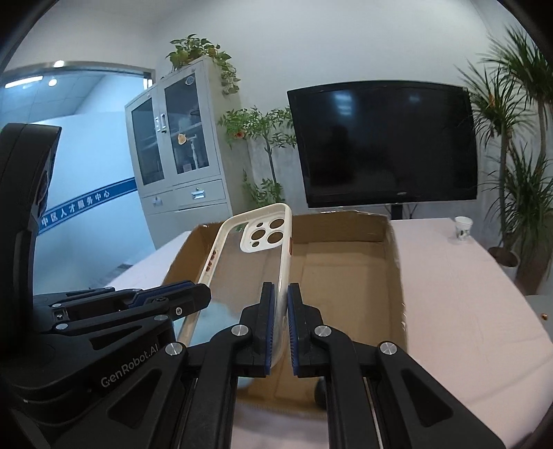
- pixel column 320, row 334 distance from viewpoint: 7 centimeters
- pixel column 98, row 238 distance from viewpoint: 112 centimeters
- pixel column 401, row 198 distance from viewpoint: 102 centimeters
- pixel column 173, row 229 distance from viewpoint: 137 centimeters
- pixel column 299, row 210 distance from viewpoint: 144 centimeters
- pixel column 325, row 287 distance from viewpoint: 38 centimeters
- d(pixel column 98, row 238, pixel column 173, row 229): 60 centimeters
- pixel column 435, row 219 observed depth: 74 centimeters
